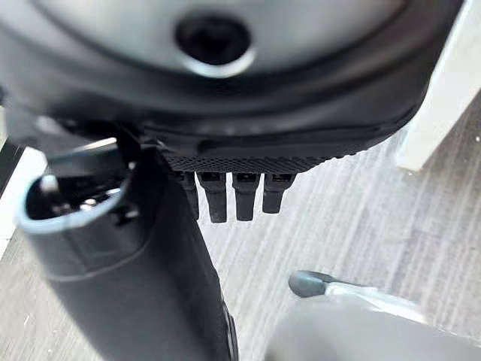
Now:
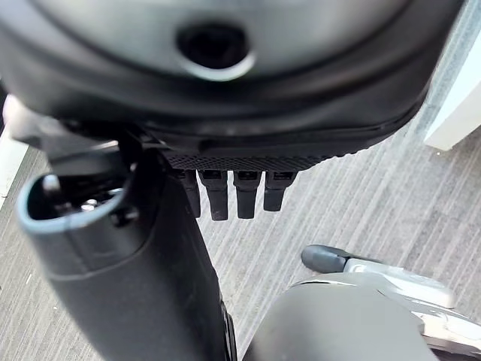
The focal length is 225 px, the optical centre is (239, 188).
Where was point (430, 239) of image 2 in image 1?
[414, 258]
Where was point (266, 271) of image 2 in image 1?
[256, 301]
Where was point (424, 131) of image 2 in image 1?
[394, 154]
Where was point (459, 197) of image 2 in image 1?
[436, 214]
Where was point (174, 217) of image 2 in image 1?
on the gripper
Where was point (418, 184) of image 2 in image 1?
[395, 204]
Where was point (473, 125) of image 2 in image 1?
[433, 145]
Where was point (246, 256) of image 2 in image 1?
[236, 286]
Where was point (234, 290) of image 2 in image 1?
hidden
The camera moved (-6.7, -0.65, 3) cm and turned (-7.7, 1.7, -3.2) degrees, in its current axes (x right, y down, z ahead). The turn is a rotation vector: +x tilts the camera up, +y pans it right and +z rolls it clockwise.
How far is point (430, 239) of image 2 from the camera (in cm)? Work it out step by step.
Same point in image 1: (414, 258)
Lens distortion: small
Corrected for the turn = (414, 258) rotated by (7.7, -1.7, 3.2) degrees = (395, 234)
Shift in x = 395 − 430 = -35 px
Pixels from centre = 395 − 239 = 156 px
Depth = (focal length × move right − pixels from centre × move ahead) / shift = (225 × (-6.7) − 156 × 3) / (-35) = (-1507.5 − 468) / (-35) = -1975.5 / (-35) = 56.4 cm
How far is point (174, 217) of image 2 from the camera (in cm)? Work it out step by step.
Same point in image 1: it moves with the camera, so can't triangulate
Depth by eye ≈ 6.4 cm
